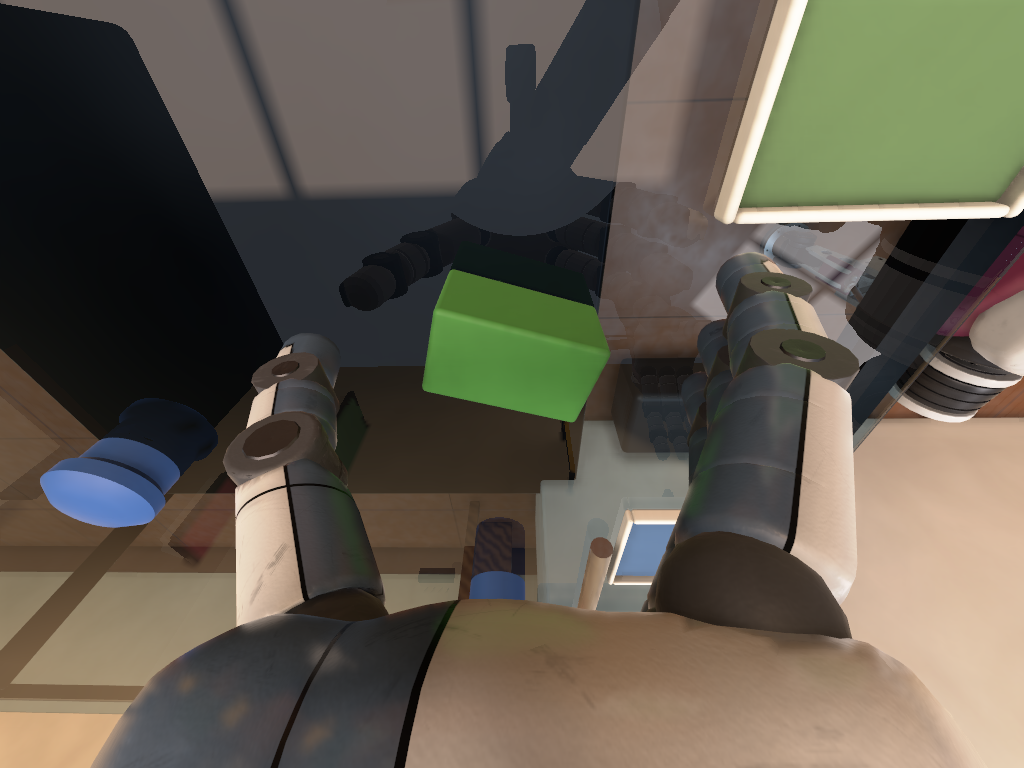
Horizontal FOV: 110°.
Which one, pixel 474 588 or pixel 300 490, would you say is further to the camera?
pixel 474 588

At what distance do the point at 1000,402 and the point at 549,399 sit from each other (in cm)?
177.9

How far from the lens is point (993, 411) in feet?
3.727

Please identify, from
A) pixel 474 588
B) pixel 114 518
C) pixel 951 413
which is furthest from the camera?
pixel 951 413

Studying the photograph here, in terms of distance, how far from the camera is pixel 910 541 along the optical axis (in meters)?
0.844

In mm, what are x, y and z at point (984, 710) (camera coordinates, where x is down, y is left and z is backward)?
(554, -802, -615)

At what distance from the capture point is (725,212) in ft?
0.396

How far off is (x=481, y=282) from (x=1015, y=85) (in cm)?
16.6

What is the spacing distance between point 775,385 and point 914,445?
1530 mm

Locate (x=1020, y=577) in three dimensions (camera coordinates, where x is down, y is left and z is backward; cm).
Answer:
(41.5, -109.1, -77.6)

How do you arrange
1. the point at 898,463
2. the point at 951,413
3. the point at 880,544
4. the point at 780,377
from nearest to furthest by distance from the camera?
1. the point at 780,377
2. the point at 951,413
3. the point at 880,544
4. the point at 898,463

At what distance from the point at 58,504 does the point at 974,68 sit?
410 mm

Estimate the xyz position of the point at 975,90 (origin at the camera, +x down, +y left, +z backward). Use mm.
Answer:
(-84, -133, -104)

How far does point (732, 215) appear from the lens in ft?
0.394

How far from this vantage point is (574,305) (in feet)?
0.480

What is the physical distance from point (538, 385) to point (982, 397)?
663 millimetres

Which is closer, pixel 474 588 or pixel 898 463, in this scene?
pixel 474 588

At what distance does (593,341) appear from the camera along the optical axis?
12.7 cm

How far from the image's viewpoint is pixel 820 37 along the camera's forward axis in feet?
0.320

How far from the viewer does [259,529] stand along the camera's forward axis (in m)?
0.069

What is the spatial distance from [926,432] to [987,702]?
0.768m

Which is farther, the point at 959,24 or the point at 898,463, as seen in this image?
the point at 898,463

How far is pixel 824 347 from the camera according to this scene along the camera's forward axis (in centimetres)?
6.9
